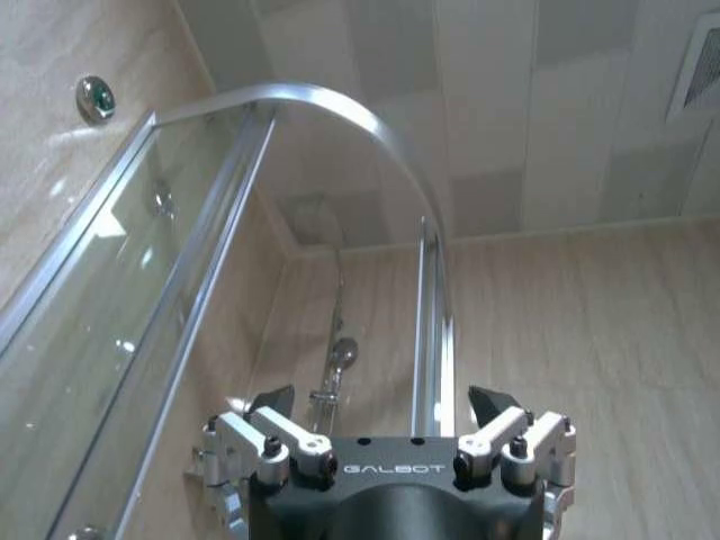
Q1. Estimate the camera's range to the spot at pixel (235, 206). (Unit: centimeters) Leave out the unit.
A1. 74.0

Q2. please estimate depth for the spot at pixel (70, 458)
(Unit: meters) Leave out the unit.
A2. 0.829

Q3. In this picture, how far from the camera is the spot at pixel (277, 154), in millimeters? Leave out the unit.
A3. 1348

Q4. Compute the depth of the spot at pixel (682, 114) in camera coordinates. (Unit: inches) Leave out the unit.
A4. 42.6

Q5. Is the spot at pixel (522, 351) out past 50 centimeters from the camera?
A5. Yep

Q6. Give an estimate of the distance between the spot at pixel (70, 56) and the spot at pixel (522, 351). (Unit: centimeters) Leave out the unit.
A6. 139.1

